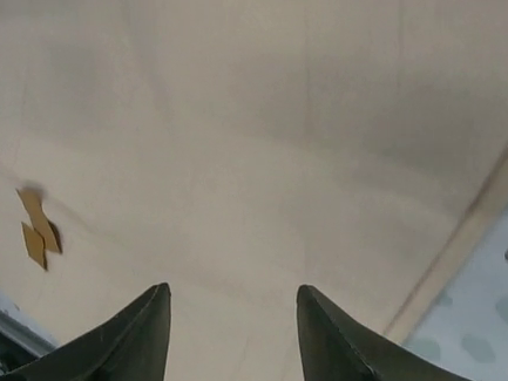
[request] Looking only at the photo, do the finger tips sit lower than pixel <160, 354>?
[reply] no
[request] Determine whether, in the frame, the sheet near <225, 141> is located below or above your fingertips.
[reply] above
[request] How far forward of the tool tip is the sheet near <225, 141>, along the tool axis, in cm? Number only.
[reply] 9.3
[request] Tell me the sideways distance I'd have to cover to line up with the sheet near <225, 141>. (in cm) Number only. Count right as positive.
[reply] -0.4
